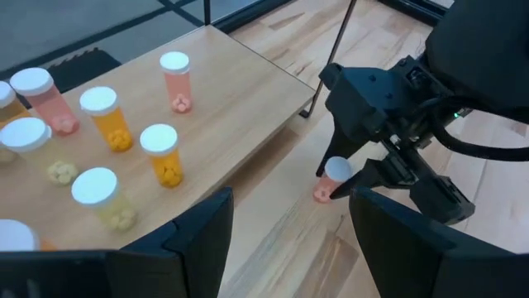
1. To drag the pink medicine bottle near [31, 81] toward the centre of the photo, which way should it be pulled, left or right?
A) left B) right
B)
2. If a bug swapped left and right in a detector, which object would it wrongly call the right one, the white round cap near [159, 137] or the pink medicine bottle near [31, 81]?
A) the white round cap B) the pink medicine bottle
B)
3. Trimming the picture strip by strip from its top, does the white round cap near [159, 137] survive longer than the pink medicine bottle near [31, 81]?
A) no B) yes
B)
